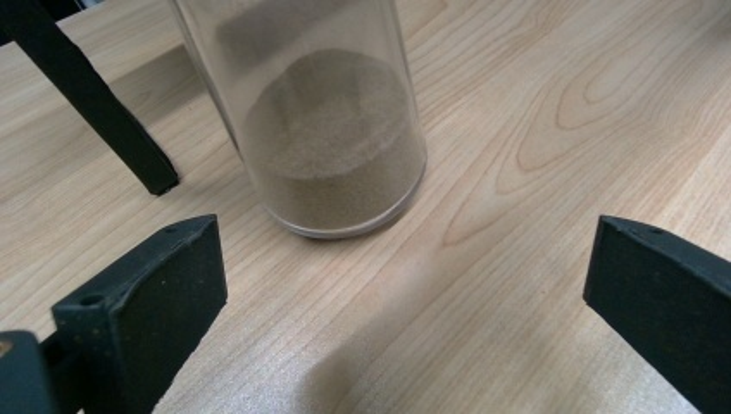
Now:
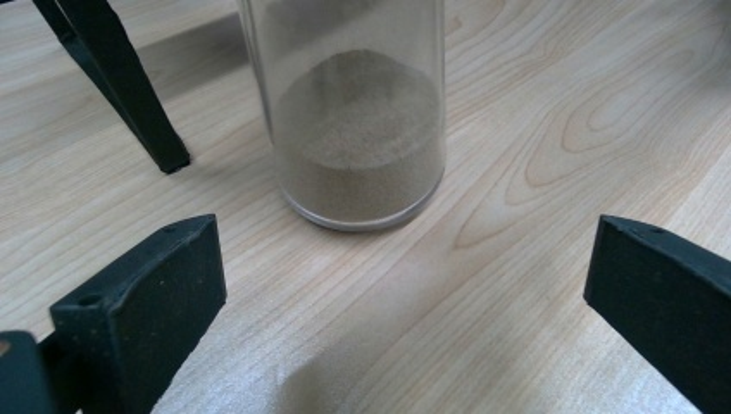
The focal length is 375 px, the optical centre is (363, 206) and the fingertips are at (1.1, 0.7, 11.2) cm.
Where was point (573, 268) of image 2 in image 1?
[570, 256]
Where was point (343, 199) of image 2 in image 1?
[318, 208]
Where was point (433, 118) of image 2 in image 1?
[402, 113]
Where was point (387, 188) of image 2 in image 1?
[360, 193]
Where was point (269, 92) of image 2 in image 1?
[229, 113]
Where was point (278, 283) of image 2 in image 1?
[264, 300]
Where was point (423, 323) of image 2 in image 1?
[411, 328]
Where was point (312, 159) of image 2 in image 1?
[278, 172]
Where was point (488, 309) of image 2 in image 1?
[479, 309]
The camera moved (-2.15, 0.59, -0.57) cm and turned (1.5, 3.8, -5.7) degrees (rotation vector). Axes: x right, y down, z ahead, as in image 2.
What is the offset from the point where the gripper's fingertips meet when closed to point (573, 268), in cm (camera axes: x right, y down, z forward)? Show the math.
In image 1: (570, 256)
Lens distortion: small
Without the rotation = (570, 256) rotated by (-1.5, -3.8, 5.7) degrees = (533, 283)
Parallax in x = 533 - 573 = -40 px
Pixels from centre = 533 - 363 = 170 px
Depth = (focal length · move right - pixels from centre · move ahead) / parallax = (375 · (-2.15) - 170 · (-0.57)) / (-40) = (-806.25 - (-96.9)) / (-40) = -709.35 / (-40) = 17.7 cm
Right of the camera = (x - centre x) · depth / focal length = (573 - 363) · 17.7 / 375 = 9.9 cm
Down from the camera = (y - centre y) · depth / focal length = (268 - 206) · 17.7 / 375 = 2.9 cm
From the fingertips = (right, down, depth) - fingertips = (9.9, 2.9, 17.7) - (1.1, 0.7, 11.2) = (8.8, 2.2, 6.5) cm
Between the fingers? no
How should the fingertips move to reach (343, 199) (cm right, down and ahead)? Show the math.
In image 1: (318, 208)
Lens distortion: small
Without the rotation = (318, 208) rotated by (-1.5, -3.8, 5.7) degrees = (292, 212)
Parallax in x = 292 - 343 = -51 px
Pixels from centre = 292 - 363 = -71 px
Depth = (focal length · move right - pixels from centre · move ahead) / parallax = (375 · (-2.15) - (-71) · (-0.57)) / (-51) = (-806.25 - 40.47) / (-51) = -846.72 / (-51) = 16.6 cm
Right of the camera = (x - centre x) · depth / focal length = (343 - 363) · 16.6 / 375 = -0.9 cm
Down from the camera = (y - centre y) · depth / focal length = (199 - 206) · 16.6 / 375 = -0.3 cm
From the fingertips = (right, down, depth) - fingertips = (-0.9, -0.3, 16.6) - (1.1, 0.7, 11.2) = (-2.0, -1.0, 5.4) cm
Between the fingers? no
